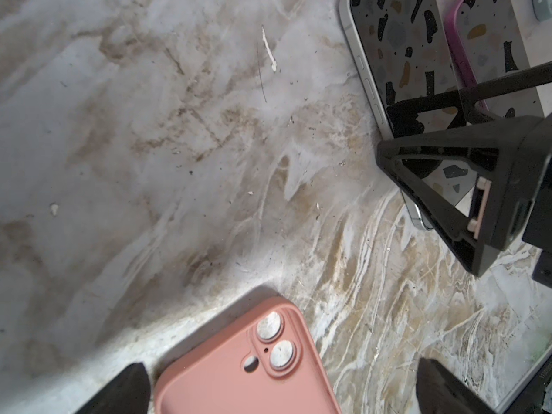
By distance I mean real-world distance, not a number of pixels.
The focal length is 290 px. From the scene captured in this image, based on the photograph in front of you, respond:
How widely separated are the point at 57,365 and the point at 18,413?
1.8 centimetres

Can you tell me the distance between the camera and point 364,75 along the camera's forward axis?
6.50 inches

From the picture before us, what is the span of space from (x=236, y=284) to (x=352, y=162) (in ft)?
0.299

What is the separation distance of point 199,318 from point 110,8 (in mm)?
122

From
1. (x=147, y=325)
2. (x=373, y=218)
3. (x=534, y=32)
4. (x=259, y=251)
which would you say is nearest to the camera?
(x=147, y=325)

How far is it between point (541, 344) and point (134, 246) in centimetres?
40.1

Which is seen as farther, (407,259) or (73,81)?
(407,259)

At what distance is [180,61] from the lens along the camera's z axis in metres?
0.126

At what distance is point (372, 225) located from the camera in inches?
7.08

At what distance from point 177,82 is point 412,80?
134 mm

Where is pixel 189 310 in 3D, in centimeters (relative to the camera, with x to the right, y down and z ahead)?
(-3.9, 4.4, 13.3)

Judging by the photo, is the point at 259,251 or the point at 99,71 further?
the point at 259,251

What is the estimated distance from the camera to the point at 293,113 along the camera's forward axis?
151mm

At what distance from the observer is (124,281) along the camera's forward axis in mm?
120

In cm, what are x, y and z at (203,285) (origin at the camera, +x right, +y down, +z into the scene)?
(-3.3, 3.4, 13.5)

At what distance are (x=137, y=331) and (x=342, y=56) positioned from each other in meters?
0.163

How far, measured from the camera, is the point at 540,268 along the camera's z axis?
0.119 metres

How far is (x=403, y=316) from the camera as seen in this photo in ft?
0.645

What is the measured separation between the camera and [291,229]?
0.505ft

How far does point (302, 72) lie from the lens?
15.2 centimetres

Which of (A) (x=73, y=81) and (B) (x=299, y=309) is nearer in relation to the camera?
(A) (x=73, y=81)

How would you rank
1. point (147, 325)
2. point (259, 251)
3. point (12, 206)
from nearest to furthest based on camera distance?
1. point (12, 206)
2. point (147, 325)
3. point (259, 251)

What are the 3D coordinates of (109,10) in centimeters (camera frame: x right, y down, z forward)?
(-6.2, -6.9, 11.4)
